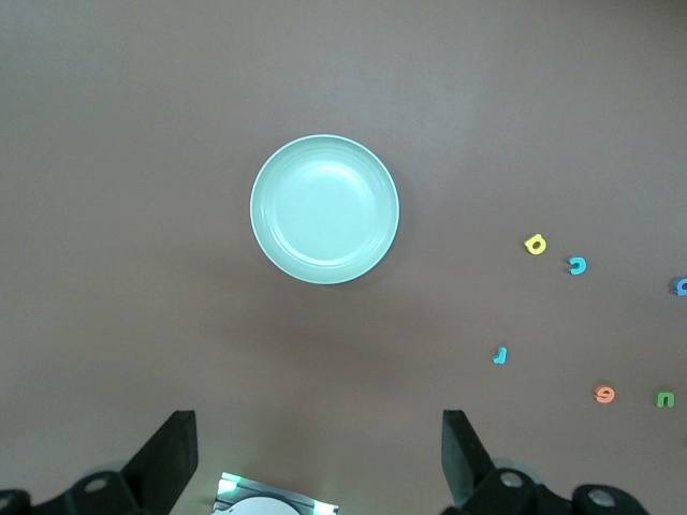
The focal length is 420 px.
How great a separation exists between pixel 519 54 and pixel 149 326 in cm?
63.8

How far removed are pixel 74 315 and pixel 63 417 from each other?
6.91 inches

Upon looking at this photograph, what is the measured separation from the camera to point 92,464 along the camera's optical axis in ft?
2.206

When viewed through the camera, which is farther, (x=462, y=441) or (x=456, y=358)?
(x=456, y=358)

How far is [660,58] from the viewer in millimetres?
523

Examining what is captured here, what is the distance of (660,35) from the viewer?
1.700ft

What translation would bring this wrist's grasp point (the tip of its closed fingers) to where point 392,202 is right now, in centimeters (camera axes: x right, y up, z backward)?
(7.1, 14.2, -38.8)

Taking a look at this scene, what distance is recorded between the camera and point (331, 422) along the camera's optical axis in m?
0.641

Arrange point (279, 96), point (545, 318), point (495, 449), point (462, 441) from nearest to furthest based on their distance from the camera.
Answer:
point (462, 441) < point (279, 96) < point (545, 318) < point (495, 449)

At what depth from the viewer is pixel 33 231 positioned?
598 mm

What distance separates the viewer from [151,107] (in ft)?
1.832

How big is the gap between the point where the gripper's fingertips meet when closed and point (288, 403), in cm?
50.4

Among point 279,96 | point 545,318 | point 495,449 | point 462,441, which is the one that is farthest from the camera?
point 495,449

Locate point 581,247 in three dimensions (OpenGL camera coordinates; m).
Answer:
(0.325, 0.021, -0.574)

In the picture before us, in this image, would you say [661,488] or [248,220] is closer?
[248,220]

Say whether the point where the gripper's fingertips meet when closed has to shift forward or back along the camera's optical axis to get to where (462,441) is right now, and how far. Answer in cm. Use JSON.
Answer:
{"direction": "back", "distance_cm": 3.9}

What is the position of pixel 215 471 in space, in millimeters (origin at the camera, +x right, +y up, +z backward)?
(-212, -338, -667)

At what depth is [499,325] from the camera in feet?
1.969

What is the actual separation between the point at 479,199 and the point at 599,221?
0.553 feet

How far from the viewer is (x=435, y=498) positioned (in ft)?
2.168

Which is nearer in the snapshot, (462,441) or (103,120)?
(462,441)

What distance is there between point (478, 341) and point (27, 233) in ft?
2.214

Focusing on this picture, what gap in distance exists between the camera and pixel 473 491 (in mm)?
112

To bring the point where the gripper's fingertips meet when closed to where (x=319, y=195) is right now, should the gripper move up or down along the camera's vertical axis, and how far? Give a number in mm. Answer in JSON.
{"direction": "up", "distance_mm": 153}

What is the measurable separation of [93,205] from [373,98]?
419 millimetres

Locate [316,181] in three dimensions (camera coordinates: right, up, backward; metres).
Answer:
(-0.041, 0.109, -0.563)

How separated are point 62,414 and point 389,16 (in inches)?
30.04
